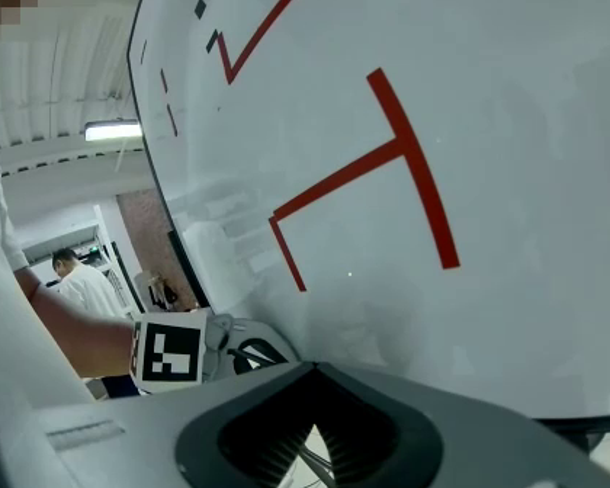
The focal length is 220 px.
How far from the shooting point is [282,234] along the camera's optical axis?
8.31 inches

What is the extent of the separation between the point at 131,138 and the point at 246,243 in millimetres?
3070

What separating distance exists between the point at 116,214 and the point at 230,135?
243.46 inches

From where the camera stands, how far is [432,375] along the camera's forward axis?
146 mm

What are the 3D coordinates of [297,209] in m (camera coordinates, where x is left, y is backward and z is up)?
(0.007, -0.186, 0.029)

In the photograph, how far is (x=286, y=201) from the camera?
0.625 feet

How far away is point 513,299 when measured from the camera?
93 millimetres

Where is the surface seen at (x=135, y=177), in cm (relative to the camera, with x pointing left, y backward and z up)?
(242.6, -267.8, 95.4)

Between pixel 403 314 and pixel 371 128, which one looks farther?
pixel 403 314

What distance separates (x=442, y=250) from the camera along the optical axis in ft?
0.379

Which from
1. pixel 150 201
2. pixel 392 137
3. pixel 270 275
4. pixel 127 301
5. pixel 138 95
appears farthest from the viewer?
pixel 150 201

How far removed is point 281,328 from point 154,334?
16.0 centimetres

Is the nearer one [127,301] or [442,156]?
[442,156]

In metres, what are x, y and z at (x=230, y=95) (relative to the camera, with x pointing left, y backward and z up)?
(0.077, -0.195, 0.151)

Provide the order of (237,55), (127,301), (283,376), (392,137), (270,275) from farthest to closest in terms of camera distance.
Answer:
(127,301) > (270,275) > (237,55) > (392,137) > (283,376)

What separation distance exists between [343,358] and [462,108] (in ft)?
0.766

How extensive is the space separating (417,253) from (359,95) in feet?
0.342

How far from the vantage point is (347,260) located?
167mm

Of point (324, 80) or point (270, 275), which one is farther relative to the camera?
point (270, 275)

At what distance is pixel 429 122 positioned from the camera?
3.84 inches

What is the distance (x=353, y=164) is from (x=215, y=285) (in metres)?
0.362

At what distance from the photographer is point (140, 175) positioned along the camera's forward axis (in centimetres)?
272.0

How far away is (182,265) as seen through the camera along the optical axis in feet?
1.608
